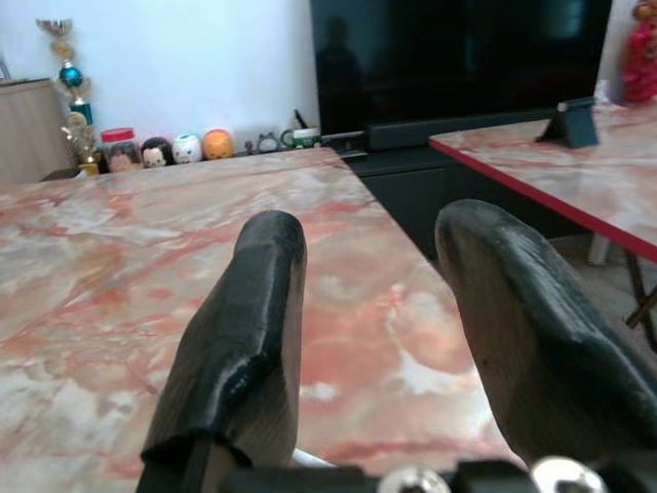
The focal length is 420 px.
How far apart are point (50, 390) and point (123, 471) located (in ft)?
0.346

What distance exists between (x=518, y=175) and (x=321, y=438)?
0.520m

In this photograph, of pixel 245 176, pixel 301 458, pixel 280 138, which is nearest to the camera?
pixel 301 458

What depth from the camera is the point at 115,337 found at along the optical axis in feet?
1.121

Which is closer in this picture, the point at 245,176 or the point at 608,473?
the point at 608,473

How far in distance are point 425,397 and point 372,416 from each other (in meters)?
0.037

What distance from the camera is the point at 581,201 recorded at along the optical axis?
19.91 inches

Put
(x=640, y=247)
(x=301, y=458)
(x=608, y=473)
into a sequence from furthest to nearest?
1. (x=640, y=247)
2. (x=301, y=458)
3. (x=608, y=473)

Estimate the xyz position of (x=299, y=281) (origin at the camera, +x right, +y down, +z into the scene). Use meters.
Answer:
(-0.005, 0.008, 0.081)

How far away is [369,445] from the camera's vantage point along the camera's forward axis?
233 millimetres

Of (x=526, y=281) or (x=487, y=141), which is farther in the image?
(x=487, y=141)

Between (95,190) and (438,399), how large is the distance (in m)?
0.704

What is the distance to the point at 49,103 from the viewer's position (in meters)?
1.268

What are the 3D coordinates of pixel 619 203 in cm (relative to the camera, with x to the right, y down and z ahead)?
(35.1, -4.1, 48.9)

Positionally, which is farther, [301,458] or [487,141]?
[487,141]

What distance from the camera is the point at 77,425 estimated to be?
262 millimetres

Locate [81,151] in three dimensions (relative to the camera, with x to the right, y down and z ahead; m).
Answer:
(-0.782, -0.277, 1.318)

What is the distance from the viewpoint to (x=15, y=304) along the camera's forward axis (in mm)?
403

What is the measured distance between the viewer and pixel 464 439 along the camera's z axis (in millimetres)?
230

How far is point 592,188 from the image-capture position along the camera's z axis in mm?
539

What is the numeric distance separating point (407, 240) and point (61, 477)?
1.155 ft

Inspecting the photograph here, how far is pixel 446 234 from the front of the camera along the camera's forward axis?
0.097 meters

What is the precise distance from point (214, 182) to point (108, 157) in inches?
28.45
